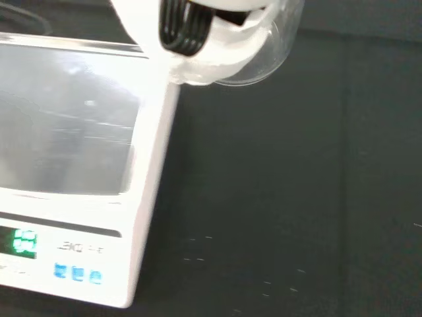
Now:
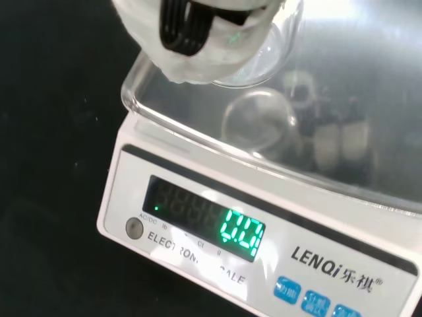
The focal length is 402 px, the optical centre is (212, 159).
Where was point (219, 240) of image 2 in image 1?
[13, 251]
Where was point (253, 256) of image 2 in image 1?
[35, 255]
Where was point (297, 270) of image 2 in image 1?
[63, 255]
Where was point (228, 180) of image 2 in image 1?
[11, 210]
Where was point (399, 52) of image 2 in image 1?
[98, 116]
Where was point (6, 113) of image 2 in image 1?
out of view
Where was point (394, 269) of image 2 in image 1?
[113, 238]
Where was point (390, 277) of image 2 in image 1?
[111, 243]
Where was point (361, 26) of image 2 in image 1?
[76, 104]
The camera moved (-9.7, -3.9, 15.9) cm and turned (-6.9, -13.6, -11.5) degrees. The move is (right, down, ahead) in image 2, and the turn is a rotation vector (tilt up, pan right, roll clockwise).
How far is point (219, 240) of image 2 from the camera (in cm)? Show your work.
Match in image 1: (13, 251)
Lens distortion: small
Without the rotation = (13, 251) rotated by (6.9, 13.6, 11.5) degrees = (115, 168)
Disparity in x = 115 - 219 = -104 px
Pixels from centre = 115 - 212 = -97 px
Depth = (focal length × move right - pixels from centre × move ahead) / disparity = (402 × (-9.7) - (-97) × 15.9) / (-104) = (-3899.4 - (-1542.3)) / (-104) = -2357.1 / (-104) = 22.7 cm
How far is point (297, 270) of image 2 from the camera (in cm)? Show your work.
Match in image 1: (63, 255)
Lens distortion: small
Without the rotation = (63, 255) rotated by (6.9, 13.6, 11.5) degrees = (156, 181)
Disparity in x = 156 - 297 = -141 px
Pixels from centre = 156 - 212 = -56 px
Depth = (focal length × move right - pixels from centre × move ahead) / disparity = (402 × (-9.7) - (-56) × 15.9) / (-141) = (-3899.4 - (-890.4)) / (-141) = -3009 / (-141) = 21.3 cm
